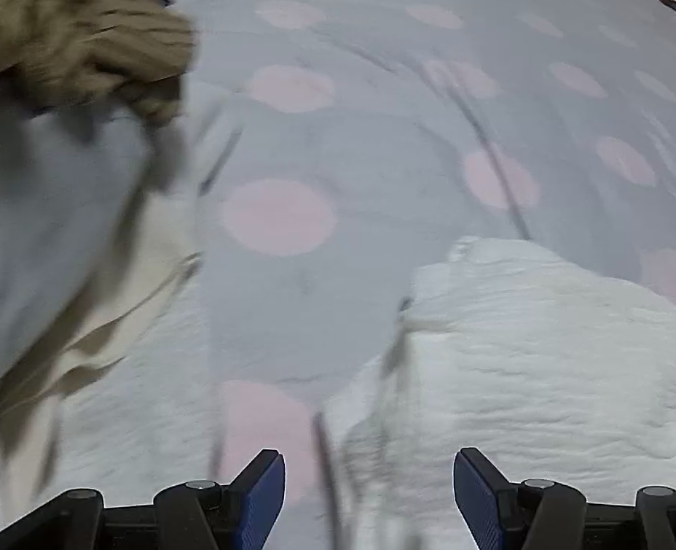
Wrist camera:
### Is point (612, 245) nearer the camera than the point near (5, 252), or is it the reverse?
the point near (5, 252)

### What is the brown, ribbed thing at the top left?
A bunched-up piece of fabric

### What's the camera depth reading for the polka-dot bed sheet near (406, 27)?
around 52 centimetres

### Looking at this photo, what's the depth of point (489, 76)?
around 49 centimetres

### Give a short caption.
Gripper above fabrics on a dotted sheet

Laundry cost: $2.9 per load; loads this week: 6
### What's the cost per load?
$2.9

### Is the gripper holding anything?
No, the gripper's jaws are open and empty.

